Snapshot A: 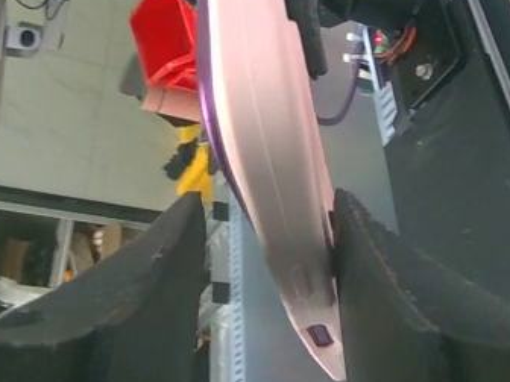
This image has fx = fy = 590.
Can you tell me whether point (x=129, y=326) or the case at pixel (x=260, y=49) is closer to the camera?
point (x=129, y=326)
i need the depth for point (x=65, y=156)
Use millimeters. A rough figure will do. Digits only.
2789
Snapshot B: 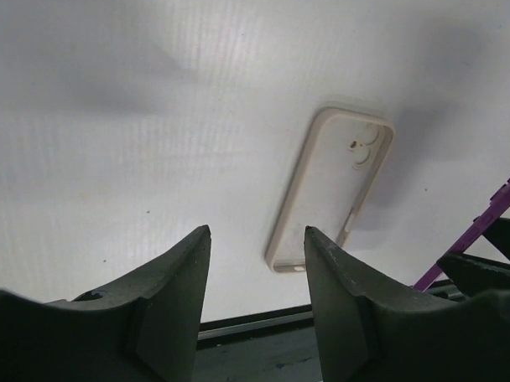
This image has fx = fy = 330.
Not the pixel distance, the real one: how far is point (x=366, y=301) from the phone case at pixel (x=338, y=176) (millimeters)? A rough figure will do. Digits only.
216
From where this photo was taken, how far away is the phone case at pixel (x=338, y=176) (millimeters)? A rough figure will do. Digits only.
274
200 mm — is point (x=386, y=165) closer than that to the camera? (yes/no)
no
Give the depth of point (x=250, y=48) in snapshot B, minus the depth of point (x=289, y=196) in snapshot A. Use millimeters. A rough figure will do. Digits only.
76
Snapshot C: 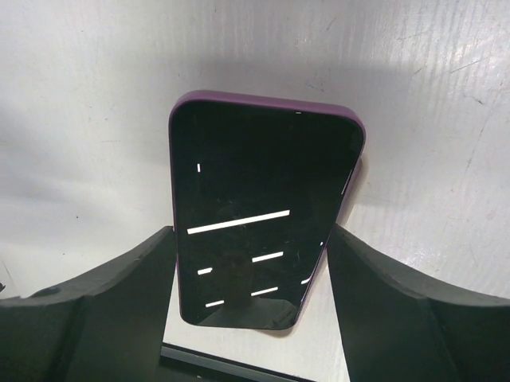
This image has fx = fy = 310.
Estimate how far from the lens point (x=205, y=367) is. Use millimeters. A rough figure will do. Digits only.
278
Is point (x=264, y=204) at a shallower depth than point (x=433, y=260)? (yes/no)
yes
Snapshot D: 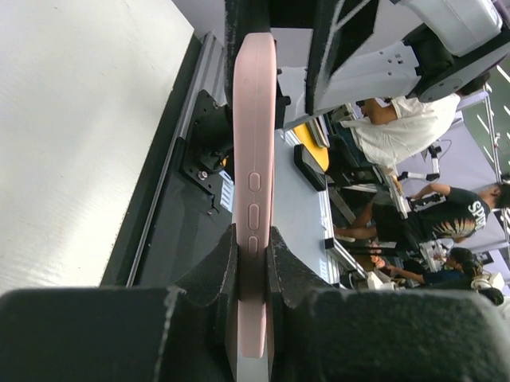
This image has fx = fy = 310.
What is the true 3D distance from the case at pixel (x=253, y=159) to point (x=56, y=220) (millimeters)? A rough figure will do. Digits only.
244
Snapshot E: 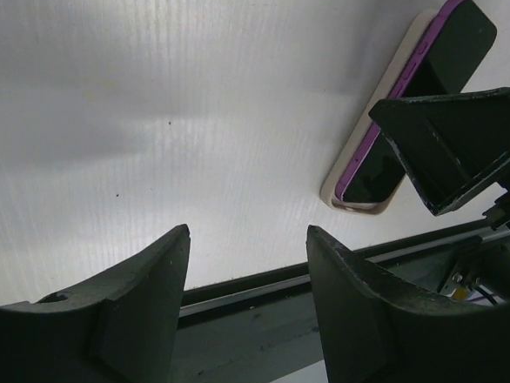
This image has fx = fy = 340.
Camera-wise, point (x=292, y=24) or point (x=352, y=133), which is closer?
point (x=292, y=24)
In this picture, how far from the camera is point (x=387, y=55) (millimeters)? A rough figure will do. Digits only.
221
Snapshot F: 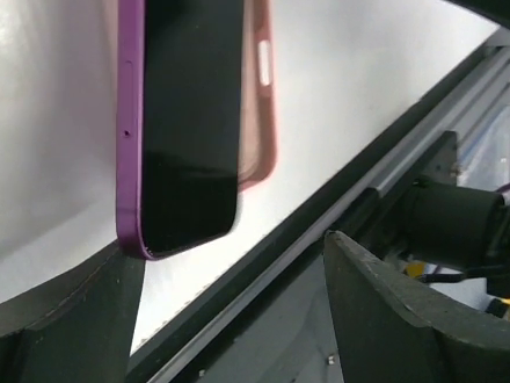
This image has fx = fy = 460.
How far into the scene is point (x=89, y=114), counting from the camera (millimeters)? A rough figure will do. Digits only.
148
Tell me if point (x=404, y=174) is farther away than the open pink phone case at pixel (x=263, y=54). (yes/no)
yes
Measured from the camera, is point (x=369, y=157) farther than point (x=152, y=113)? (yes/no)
yes
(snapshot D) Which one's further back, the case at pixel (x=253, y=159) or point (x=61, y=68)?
point (x=61, y=68)
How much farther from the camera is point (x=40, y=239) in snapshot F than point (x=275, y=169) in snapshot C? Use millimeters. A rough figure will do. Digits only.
21
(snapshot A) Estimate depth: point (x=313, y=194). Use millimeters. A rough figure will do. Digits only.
117
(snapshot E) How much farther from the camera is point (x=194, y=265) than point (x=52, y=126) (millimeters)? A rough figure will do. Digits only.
86
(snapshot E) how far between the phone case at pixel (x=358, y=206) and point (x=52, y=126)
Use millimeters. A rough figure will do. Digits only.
216
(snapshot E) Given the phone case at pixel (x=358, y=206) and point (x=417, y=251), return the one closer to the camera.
phone case at pixel (x=358, y=206)
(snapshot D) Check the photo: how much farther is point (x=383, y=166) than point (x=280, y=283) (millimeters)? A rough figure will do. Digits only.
1870
